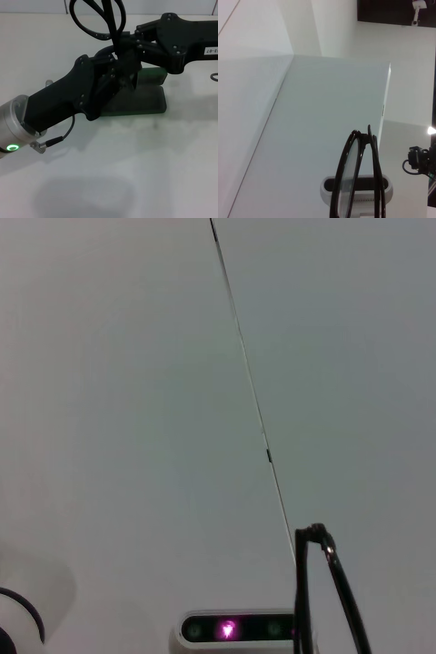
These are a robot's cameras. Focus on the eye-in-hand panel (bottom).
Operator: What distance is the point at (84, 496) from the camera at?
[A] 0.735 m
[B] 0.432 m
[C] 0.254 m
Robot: A
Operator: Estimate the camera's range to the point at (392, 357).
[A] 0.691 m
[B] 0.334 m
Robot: A
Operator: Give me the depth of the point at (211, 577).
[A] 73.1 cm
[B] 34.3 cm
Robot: A
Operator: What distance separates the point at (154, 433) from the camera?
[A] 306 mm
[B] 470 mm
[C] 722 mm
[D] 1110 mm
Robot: C
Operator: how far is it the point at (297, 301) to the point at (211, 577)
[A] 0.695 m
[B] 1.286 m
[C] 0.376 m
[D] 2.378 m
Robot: C
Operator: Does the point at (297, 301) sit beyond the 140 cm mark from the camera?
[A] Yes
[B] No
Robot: B
